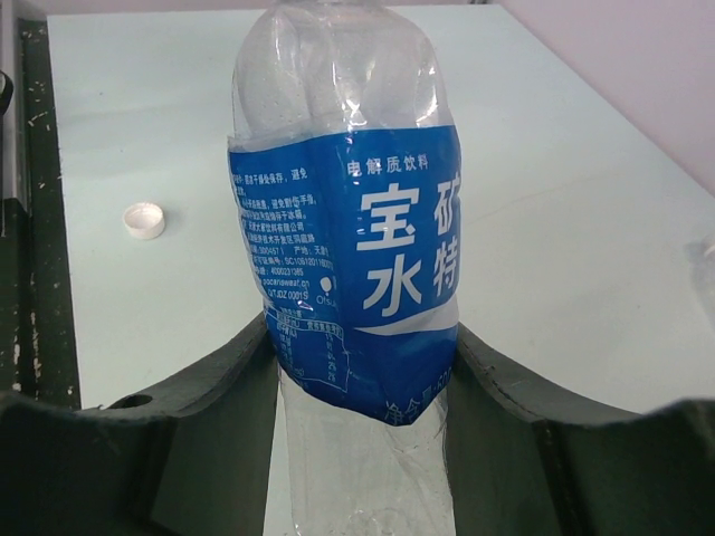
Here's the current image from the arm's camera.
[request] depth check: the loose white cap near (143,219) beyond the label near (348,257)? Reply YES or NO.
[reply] YES
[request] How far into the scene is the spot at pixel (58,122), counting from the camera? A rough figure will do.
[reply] 43 cm
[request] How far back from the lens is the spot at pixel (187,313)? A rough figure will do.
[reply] 33 cm
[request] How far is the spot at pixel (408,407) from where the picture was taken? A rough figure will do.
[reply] 10 cm
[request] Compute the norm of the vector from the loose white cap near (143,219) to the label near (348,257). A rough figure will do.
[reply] 34 cm
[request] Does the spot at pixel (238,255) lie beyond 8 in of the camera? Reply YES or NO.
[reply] YES
